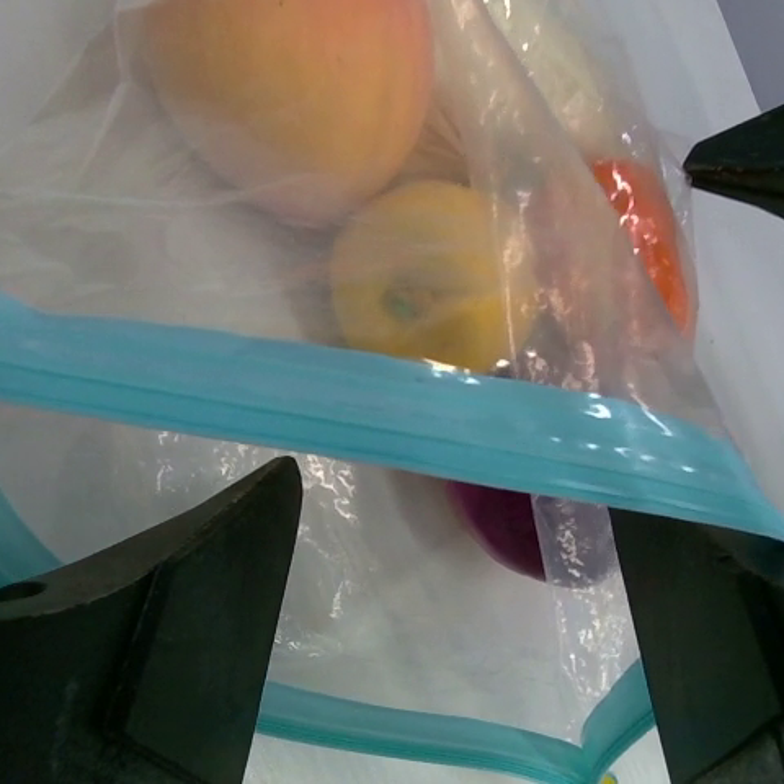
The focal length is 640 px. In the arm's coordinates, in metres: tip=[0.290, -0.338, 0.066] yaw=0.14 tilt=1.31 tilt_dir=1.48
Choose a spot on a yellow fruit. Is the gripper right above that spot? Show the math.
Yellow fruit: at (302, 97)
Going straight down, the gripper lands at: (336, 511)
Gap right in the picture ≈ -0.041 m
Gap up in the picture ≈ 0.107 m
Picture right, in the arm's axes = (cos(yaw), sin(yaw)) = (cos(0.14), sin(0.14)) = (0.990, 0.140)
Picture up, in the arm's axes = (-sin(yaw), cos(yaw)) = (-0.140, 0.990)
Move = gap right · picture right + gap up · picture up = -0.041 · (0.990, 0.140) + 0.107 · (-0.140, 0.990) = (-0.056, 0.100) m
Target = tip + move = (0.290, -0.338) + (-0.056, 0.100) = (0.234, -0.238) m
Length of the move = √((-0.056)² + 0.100²) = 0.115 m
Lined up (within 0.02 m)? 0.115 ≥ 0.02, so no
